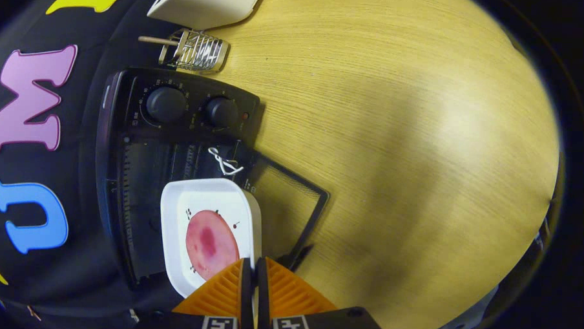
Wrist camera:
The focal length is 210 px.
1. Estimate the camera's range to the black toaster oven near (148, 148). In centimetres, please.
18.0 cm
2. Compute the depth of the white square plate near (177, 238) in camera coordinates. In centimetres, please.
21.2 cm
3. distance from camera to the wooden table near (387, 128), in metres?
0.206 m
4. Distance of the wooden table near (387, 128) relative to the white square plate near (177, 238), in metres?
0.278 m
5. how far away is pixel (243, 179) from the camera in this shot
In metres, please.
0.265 m
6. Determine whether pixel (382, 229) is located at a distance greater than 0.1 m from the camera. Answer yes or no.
Yes
